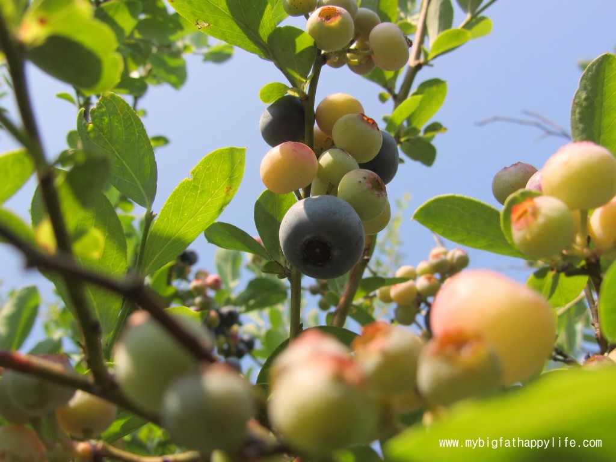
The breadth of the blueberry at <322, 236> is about 1.5 cm.
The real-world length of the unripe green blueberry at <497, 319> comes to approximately 1.4 cm.
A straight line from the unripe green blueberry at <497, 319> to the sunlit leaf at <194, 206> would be 7.0 cm long.
